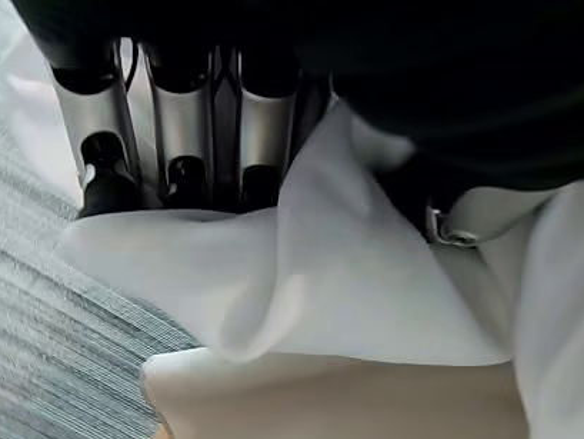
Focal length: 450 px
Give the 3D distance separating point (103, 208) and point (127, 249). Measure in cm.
1.6 cm
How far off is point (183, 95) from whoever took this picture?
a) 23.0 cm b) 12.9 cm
b) 12.9 cm
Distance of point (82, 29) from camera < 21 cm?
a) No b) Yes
b) Yes
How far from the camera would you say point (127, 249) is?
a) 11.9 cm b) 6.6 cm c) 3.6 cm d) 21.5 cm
a) 11.9 cm
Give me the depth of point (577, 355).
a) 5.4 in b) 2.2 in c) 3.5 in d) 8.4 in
a) 5.4 in
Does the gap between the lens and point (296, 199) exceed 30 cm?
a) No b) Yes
a) No
